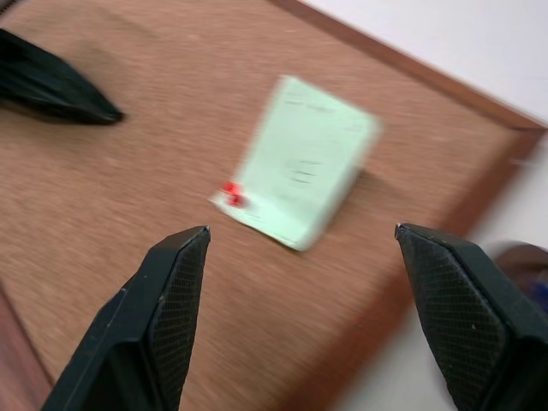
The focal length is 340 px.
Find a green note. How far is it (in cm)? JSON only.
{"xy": [297, 171], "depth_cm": 16.3}
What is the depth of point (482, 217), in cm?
16.4
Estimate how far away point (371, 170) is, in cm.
18.4
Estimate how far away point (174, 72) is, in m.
0.23
